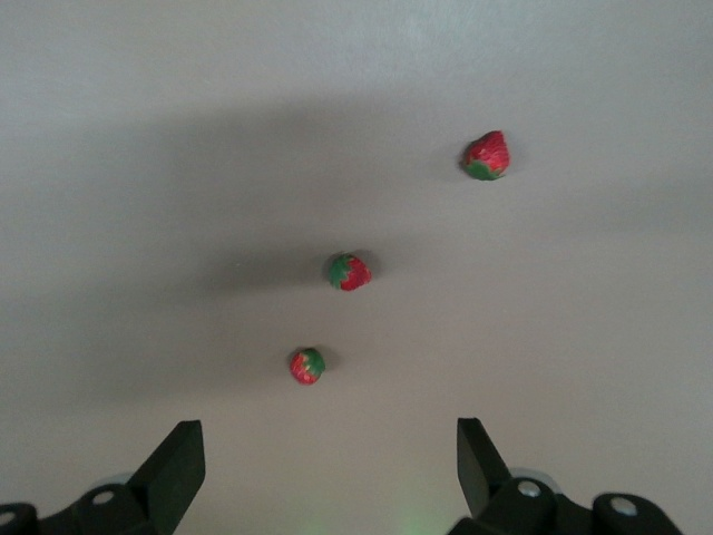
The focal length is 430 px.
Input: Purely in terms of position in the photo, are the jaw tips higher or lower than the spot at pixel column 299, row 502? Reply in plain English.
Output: The jaw tips are higher in the photo.
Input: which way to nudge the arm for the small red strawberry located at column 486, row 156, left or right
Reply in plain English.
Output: Horizontally, the small red strawberry located at column 486, row 156 is offset from the gripper to the right.
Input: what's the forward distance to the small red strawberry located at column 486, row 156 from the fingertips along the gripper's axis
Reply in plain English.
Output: The small red strawberry located at column 486, row 156 lies ahead of the gripper tips, along the gripper axis, by 169 millimetres.
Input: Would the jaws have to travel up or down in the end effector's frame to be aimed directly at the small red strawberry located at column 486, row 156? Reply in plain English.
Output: For pointing at the small red strawberry located at column 486, row 156, the required vertical shift in the gripper's frame is up.
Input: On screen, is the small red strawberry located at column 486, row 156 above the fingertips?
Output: Yes.
